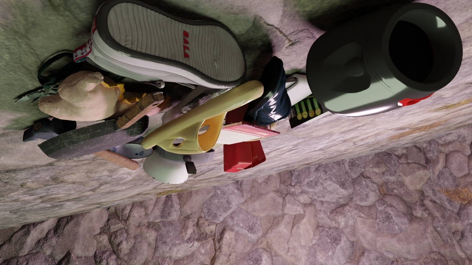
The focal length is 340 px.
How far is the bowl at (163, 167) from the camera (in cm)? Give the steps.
Edges: (145, 159), (186, 179)
Real size across the line of sight ≈ 15.2 cm
Size in pixels = √((186 - 145)² + (179 - 159)²) = 46 px
Depth = focal length · real size / size in pixels = 340 · 15.2 / 46 = 112.3 cm
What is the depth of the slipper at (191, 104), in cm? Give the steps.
Edges: (162, 124), (232, 88)
Real size across the line of sight ≈ 16.6 cm
Size in pixels = √((232 - 162)² + (124 - 88)²) = 79 px
Depth = focal length · real size / size in pixels = 340 · 16.6 / 79 = 71.4 cm
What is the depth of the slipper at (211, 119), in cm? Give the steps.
Edges: (143, 148), (263, 85)
Real size across the line of sight ≈ 24.3 cm
Size in pixels = √((263 - 143)² + (148 - 85)²) = 136 px
Depth = focal length · real size / size in pixels = 340 · 24.3 / 136 = 60.8 cm
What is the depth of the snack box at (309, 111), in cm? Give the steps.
Edges: (290, 127), (327, 110)
Real size across the line of sight ≈ 10.5 cm
Size in pixels = √((327 - 290)² + (127 - 110)²) = 41 px
Depth = focal length · real size / size in pixels = 340 · 10.5 / 41 = 87.1 cm
